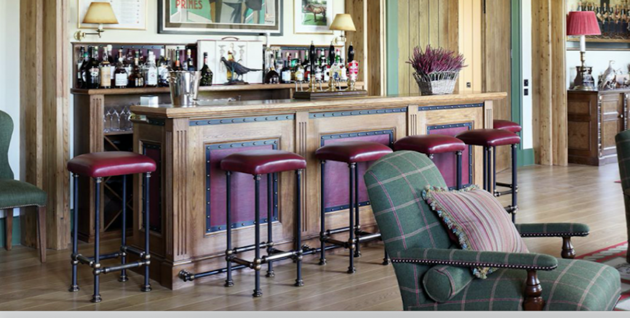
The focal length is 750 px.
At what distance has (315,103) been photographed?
4809 mm

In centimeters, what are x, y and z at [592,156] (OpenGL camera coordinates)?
(350, 3, -947)

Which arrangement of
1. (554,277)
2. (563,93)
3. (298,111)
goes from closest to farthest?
(554,277) < (298,111) < (563,93)

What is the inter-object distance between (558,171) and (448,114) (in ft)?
12.9

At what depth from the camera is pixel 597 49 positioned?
404 inches

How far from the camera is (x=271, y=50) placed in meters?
6.75

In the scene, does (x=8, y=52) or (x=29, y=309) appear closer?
(x=29, y=309)

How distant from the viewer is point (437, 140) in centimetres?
497

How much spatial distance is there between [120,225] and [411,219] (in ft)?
11.3

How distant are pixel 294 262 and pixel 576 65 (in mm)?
6528

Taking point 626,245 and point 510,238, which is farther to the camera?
point 626,245

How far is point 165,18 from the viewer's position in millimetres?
6117

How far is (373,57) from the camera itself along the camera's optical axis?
25.0ft

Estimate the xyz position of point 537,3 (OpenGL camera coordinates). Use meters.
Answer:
(2.82, 1.97, -9.49)

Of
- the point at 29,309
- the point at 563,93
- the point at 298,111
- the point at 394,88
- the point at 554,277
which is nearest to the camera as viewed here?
the point at 554,277

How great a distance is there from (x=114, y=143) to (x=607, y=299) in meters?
3.87

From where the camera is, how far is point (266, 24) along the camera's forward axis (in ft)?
22.3

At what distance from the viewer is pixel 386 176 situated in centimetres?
296

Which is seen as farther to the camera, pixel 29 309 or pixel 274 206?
pixel 274 206

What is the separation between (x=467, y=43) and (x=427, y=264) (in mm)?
6300

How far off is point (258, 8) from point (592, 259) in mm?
3592

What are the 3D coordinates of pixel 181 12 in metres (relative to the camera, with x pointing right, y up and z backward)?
(-1.10, 1.22, -6.22)

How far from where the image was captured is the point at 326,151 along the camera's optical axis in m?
4.70
